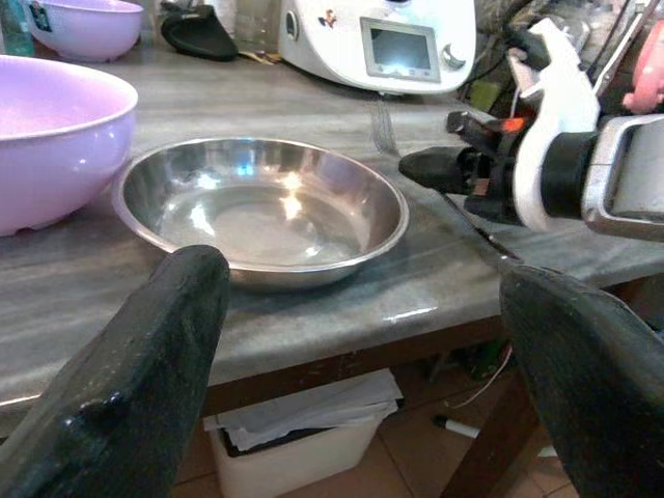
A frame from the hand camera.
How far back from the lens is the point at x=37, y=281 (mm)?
190mm

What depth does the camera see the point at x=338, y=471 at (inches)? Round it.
34in

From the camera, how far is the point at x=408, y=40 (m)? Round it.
0.60m

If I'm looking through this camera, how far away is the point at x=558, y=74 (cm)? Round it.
23cm

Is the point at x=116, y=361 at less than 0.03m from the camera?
no

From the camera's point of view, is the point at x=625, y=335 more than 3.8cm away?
yes

